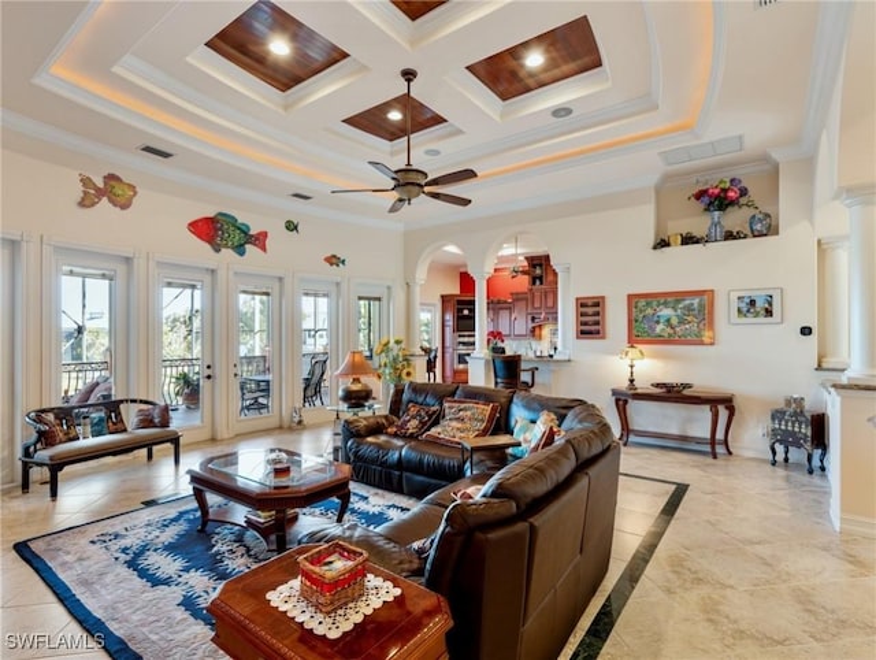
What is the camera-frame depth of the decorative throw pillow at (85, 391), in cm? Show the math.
Edge pixels: (95, 380), (76, 404)
Actual size parallel to the image plane ≈ 31.0 cm
Apparent size = √((95 - 76)² + (404 - 380)²) = 31 px
Focal length ≈ 470 px
Distance from the camera = focal length × actual size / apparent size = 470 × 31.0 / 31 = 470.0 cm
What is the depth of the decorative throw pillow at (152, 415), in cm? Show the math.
Edge pixels: (133, 419), (170, 417)
Actual size parallel to the image plane ≈ 38.2 cm
Apparent size = √((170 - 133)² + (419 - 417)²) = 37 px
Distance from the camera = focal length × actual size / apparent size = 470 × 38.2 / 37 = 485.2 cm
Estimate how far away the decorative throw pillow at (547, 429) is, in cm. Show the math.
Edge pixels: (545, 411), (532, 453)
Actual size parallel to the image plane ≈ 29.5 cm
Apparent size = √((545 - 532)² + (453 - 411)²) = 44 px
Distance from the camera = focal length × actual size / apparent size = 470 × 29.5 / 44 = 315.1 cm
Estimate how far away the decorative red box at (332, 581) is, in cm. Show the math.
Edge pixels: (330, 542), (330, 612)
Actual size parallel to the image plane ≈ 20.1 cm
Apparent size = 612 - 542 = 70 px
Distance from the camera = focal length × actual size / apparent size = 470 × 20.1 / 70 = 135.0 cm
